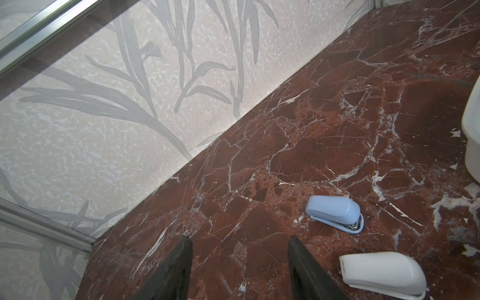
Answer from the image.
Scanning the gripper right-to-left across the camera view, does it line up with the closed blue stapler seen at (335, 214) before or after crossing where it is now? before
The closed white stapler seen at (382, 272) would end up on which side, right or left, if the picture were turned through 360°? right
